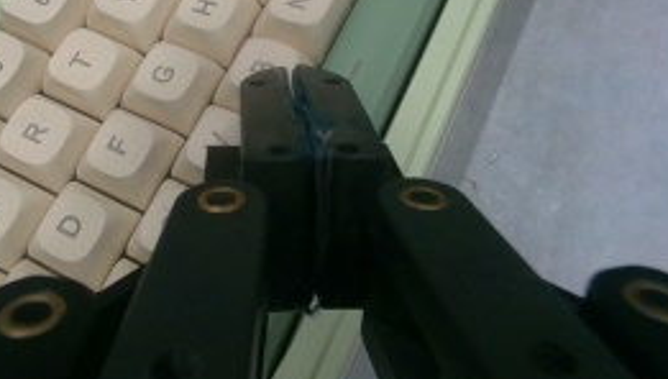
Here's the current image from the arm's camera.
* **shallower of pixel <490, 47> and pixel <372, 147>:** Pixel <372, 147>.
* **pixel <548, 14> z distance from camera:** 15.4 cm.
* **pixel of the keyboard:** <106, 60>
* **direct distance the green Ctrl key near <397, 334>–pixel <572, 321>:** Not in view.
